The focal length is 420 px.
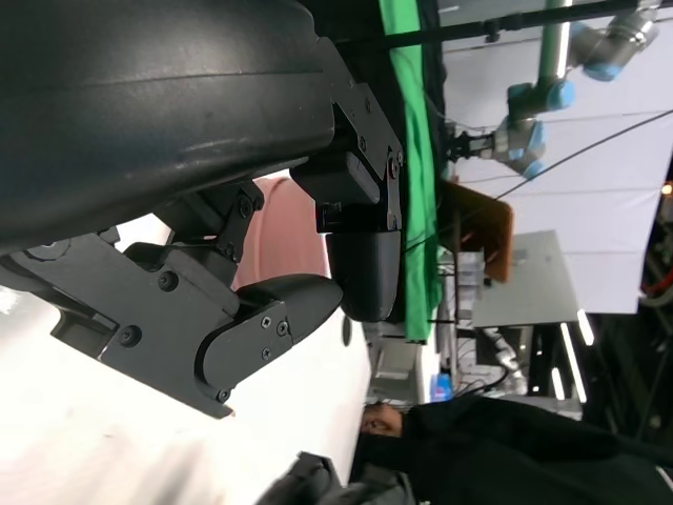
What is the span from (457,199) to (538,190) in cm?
100.6

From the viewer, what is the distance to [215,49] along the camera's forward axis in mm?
67

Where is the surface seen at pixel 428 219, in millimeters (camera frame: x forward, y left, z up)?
(1150, -237, 91)

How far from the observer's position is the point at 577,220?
209.3cm

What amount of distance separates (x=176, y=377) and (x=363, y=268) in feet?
0.232

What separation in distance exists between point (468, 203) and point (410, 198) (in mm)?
297

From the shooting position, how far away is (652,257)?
4.356 meters

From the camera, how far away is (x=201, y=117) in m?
0.066

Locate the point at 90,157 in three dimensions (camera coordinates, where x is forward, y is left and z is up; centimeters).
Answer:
(5.5, 3.3, 1.3)

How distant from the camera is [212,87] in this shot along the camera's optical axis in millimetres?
67

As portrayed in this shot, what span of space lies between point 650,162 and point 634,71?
1.405 ft

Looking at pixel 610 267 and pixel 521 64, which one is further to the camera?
pixel 610 267

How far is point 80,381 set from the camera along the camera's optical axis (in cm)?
23.4

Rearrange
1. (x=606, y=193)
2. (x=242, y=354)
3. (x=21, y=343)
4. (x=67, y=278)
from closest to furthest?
(x=67, y=278) < (x=242, y=354) < (x=21, y=343) < (x=606, y=193)

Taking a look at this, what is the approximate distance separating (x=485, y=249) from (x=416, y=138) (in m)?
0.390

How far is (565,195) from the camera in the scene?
6.747ft

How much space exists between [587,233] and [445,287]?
1194 mm

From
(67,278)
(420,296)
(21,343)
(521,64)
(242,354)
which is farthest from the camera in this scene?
(521,64)

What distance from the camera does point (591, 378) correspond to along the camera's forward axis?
5.126 m

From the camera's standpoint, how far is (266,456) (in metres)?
0.446

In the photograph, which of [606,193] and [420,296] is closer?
[420,296]

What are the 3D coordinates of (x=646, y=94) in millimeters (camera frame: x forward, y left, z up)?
(1830, -1348, 702)

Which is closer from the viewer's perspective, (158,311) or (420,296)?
(158,311)
